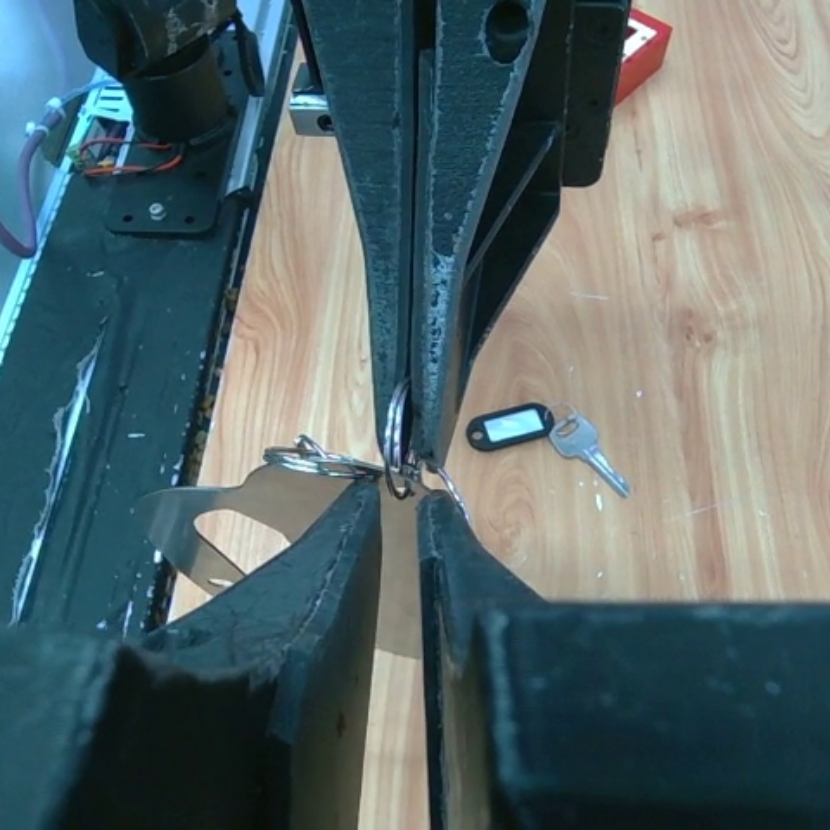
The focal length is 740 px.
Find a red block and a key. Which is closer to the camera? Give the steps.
Red block: at (647, 42), depth ≈ 51.1 cm
Key: at (574, 436), depth ≈ 40.2 cm
Depths: 40.2 < 51.1
Closer: key
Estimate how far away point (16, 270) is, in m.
0.46
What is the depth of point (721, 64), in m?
0.55
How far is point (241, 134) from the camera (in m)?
0.51
